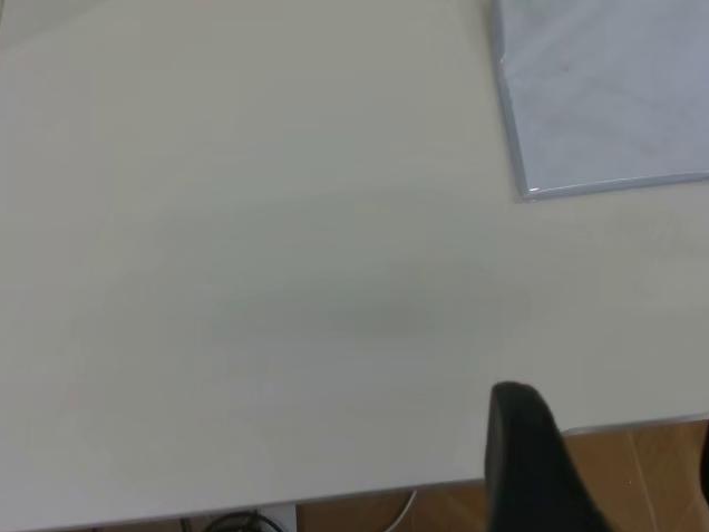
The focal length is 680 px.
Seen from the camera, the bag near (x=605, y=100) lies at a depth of 54.5cm.
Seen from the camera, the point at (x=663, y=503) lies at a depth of 115.9cm.
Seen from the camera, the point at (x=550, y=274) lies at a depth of 48.6cm.
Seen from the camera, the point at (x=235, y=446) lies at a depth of 44.9cm.
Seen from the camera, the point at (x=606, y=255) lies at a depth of 49.0cm.
